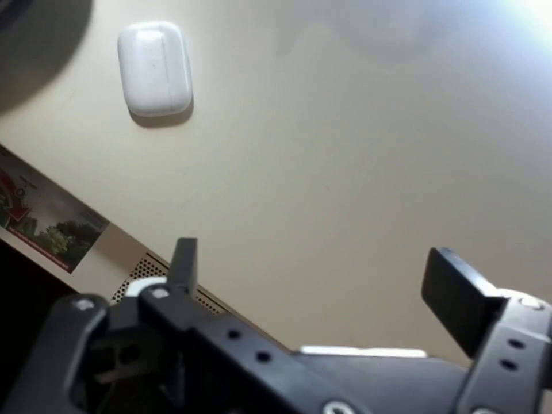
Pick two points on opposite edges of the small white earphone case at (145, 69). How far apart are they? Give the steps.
Physical size ≈ 5.4 cm
Edges: (120, 73), (189, 64)
Apparent size = √((189 - 120)² + (73 - 64)²) = 70 px
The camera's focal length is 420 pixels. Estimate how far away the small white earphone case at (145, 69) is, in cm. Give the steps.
Depth = focal length · physical size / apparent size = 420 · 5.4 / 70 = 32.4 cm
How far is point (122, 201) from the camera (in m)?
0.35
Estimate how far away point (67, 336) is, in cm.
9.5
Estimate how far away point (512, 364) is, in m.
0.09
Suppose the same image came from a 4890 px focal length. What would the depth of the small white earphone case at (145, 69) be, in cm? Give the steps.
Depth = focal length · physical size / apparent size = 4890 · 5.4 / 70 = 377.2 cm
